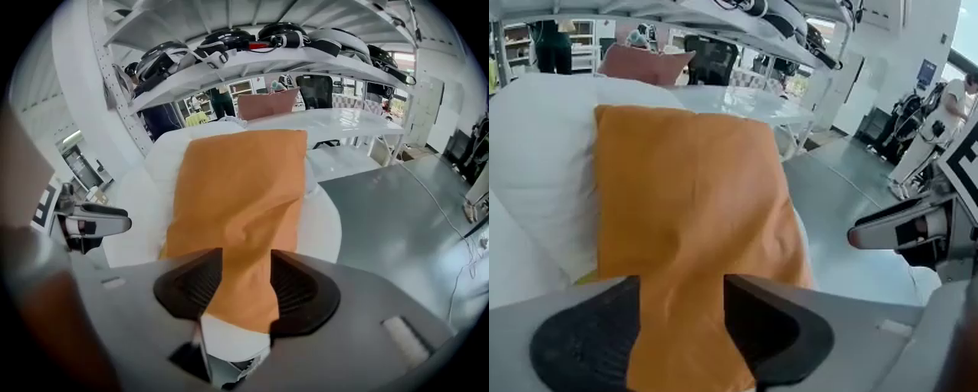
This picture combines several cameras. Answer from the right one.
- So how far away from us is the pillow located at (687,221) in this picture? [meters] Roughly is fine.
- I'd estimate 0.24 m.
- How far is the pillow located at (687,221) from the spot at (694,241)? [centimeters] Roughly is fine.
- approx 3 cm
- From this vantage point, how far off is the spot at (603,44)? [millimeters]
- It's about 2707 mm away.
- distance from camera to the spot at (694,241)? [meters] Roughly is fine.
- Close to 0.24 m.
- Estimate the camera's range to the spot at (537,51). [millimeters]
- Looks like 747 mm.
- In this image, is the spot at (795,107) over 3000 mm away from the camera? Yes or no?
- no
